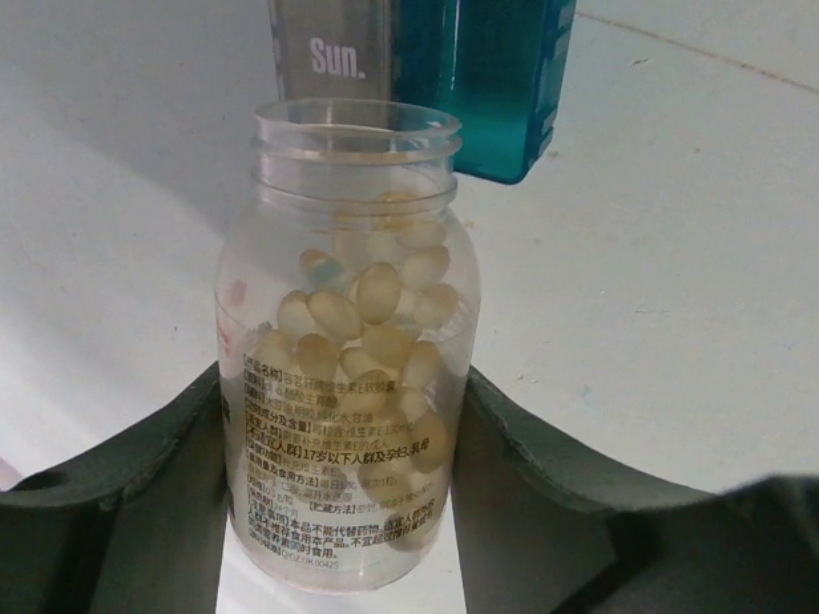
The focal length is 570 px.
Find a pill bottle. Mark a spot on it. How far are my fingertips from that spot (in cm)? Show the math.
Where the fingertips would meet: at (348, 369), depth ≈ 14.9 cm
Pill bottle: at (349, 278), depth ≈ 9.0 cm
Ahead = object depth − fingertip depth = 9.0 − 14.9 = -5.9 cm
Right of the fingertips ≈ 0.1 cm
Down from the fingertips ≈ -2.2 cm
Straight-line distance = √(ahead² + right² + down²) = √((-5.9)² + 0.1² + (-2.2)²) = 6.3 cm
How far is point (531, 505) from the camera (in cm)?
6.9
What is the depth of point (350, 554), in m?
0.105
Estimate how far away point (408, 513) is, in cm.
10.7
